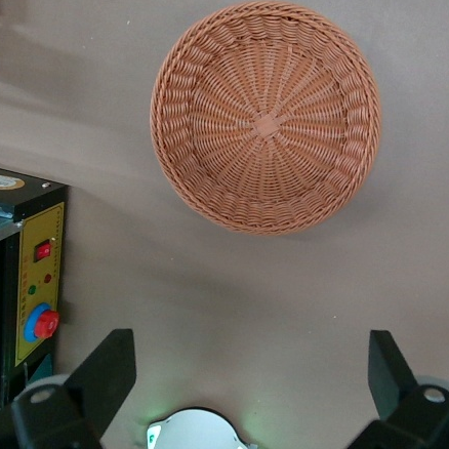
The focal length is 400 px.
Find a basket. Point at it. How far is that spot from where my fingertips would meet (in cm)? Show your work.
Where the fingertips would meet: pixel (255, 335), depth: about 16.3 cm
Basket: pixel (264, 116), depth: about 54.1 cm
Ahead = object depth - fingertip depth = 54.1 - 16.3 = 37.8 cm
Right of the fingertips: about -1.5 cm
Down from the fingertips: about -17.8 cm
Total distance = sqrt(ahead^2 + right^2 + down^2) = sqrt(37.8^2 + (-1.5)^2 + (-17.8)^2) = 41.8 cm
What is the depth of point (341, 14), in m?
0.511
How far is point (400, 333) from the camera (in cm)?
64.0
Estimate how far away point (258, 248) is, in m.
0.613
